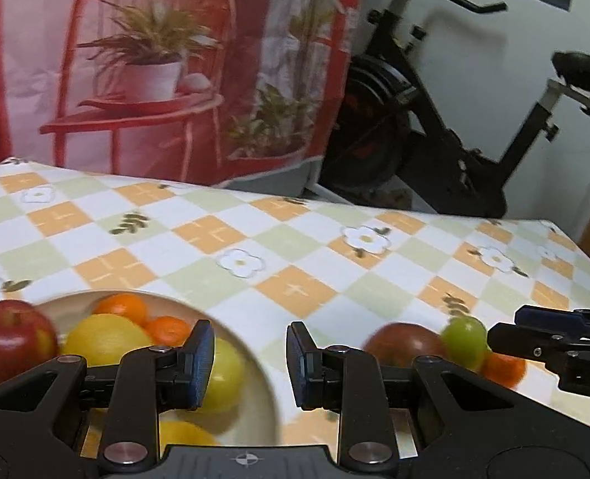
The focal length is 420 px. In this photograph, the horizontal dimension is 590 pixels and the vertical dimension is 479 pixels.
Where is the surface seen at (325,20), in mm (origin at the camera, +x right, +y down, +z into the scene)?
(101, -628, 1081)

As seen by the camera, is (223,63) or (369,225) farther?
(223,63)

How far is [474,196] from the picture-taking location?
1260 millimetres

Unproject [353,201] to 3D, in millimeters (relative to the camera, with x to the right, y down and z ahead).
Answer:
(216, -140, 1515)

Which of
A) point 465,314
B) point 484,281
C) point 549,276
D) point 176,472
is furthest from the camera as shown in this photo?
point 549,276

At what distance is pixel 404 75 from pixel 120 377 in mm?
1366

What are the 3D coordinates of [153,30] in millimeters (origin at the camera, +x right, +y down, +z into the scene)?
(-270, -415, 713)

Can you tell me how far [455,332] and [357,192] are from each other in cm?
124.8

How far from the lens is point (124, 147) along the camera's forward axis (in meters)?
0.807

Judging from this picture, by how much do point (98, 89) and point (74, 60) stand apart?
0.268ft

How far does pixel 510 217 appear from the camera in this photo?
1.437 m

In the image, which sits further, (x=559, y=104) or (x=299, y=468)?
(x=559, y=104)

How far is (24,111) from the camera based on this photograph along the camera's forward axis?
58.7 cm

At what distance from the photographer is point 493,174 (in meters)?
1.156

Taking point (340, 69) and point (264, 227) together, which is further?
point (340, 69)

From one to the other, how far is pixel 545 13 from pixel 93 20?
1.382 m

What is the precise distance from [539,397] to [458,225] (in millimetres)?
288

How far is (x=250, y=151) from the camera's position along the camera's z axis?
1.133m

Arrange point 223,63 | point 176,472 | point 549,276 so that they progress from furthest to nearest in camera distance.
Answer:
point 223,63
point 549,276
point 176,472

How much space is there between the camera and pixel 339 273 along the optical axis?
1.296 feet

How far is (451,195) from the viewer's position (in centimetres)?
131.6

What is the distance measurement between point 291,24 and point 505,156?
73.0 centimetres

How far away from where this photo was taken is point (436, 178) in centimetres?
131.5
